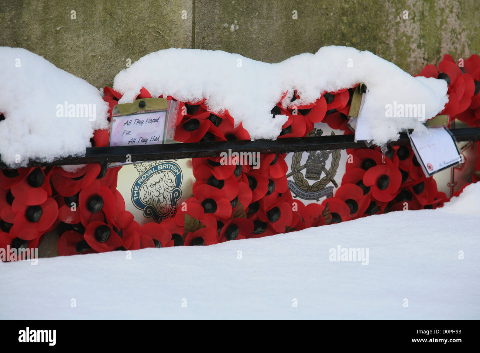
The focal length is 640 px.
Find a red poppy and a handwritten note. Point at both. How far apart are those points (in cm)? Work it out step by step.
Red poppy: at (73, 178), depth: about 100.1 cm
Handwritten note: at (138, 129), depth: about 100.9 cm
Gap across the image: about 12.7 cm
Depth gap = 100.9 - 100.1 = 0.8 cm
Straight-line distance = sqrt(gap across the image^2 + depth gap^2) = sqrt(12.7^2 + 0.8^2) = 12.7 cm
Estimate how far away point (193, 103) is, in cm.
101.9
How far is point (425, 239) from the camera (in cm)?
105.2
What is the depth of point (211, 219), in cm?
107.5
